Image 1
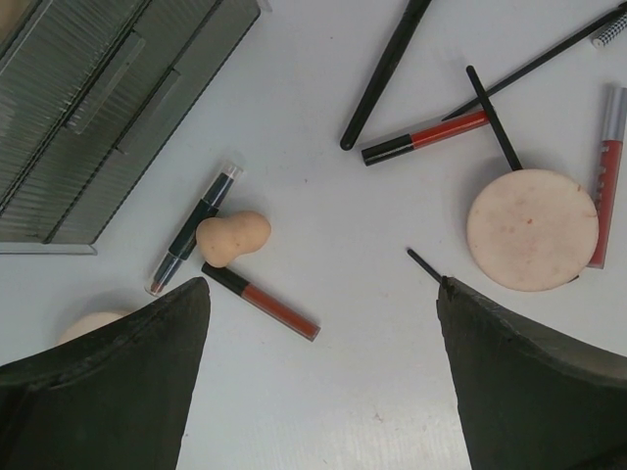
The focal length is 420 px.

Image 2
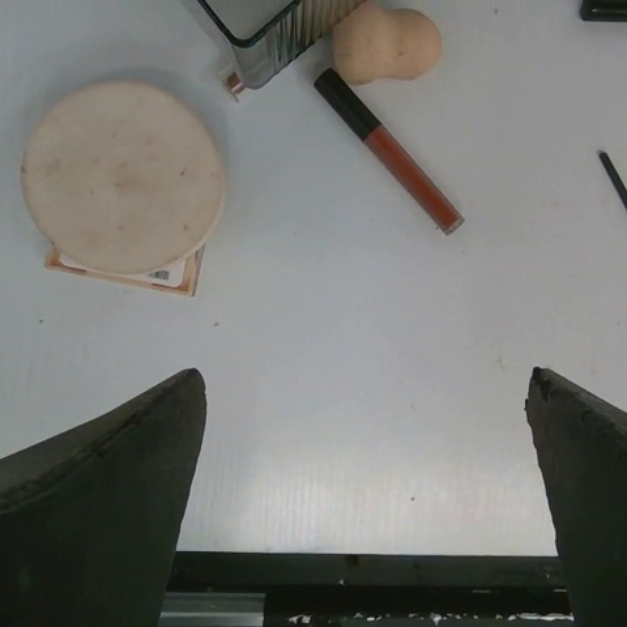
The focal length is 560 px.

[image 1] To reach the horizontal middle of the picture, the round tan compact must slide left.
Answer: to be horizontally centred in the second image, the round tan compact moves right.
